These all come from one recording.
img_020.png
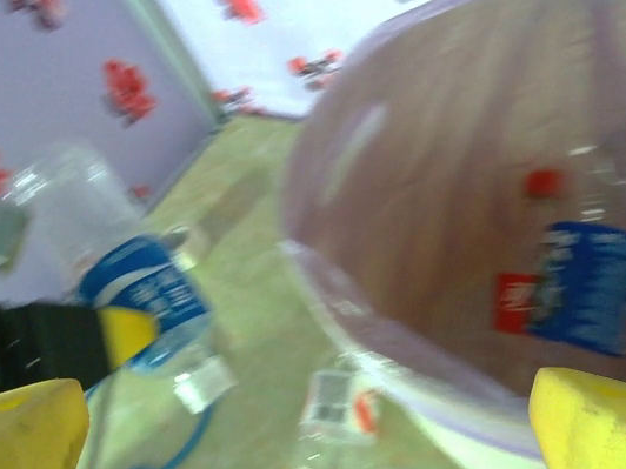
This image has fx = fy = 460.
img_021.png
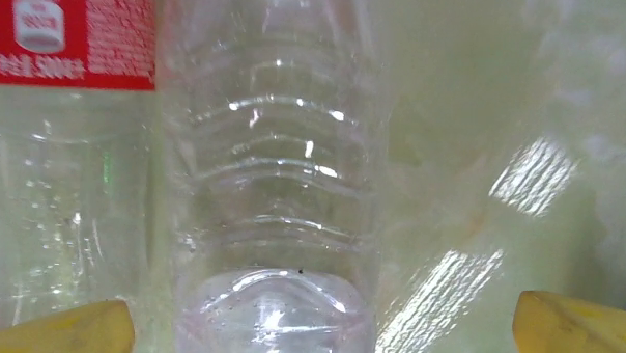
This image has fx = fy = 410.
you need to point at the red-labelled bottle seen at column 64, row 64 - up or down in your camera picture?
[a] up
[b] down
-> [a] up
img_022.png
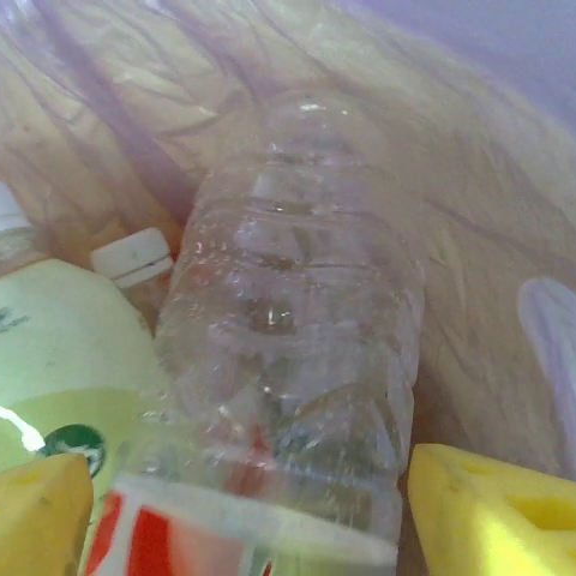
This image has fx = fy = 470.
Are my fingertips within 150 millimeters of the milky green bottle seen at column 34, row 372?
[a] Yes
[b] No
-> [a] Yes
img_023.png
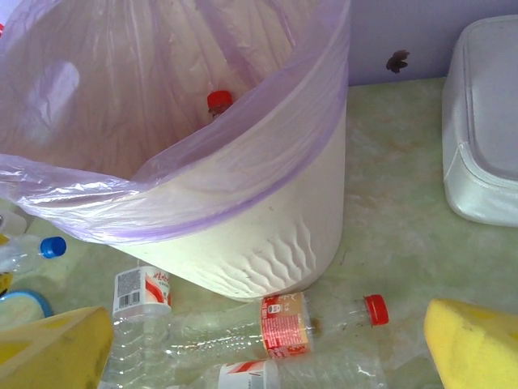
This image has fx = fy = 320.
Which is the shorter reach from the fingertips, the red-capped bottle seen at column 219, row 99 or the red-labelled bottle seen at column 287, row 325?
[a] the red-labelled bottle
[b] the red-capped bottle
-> [a] the red-labelled bottle
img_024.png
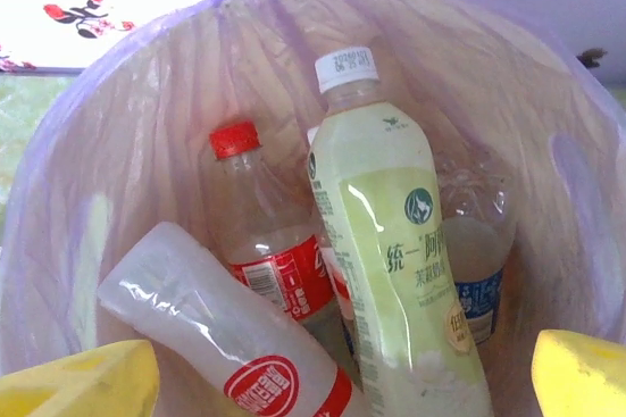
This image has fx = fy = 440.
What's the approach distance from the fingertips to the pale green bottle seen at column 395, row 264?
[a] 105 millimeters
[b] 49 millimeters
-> [a] 105 millimeters
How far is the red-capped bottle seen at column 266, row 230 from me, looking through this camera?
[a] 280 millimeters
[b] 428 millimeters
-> [a] 280 millimeters
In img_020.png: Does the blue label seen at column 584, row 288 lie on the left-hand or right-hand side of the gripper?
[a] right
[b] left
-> [a] right
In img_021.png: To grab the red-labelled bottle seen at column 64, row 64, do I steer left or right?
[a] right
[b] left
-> [b] left
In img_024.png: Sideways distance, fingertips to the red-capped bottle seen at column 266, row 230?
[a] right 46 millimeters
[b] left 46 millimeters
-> [b] left 46 millimeters
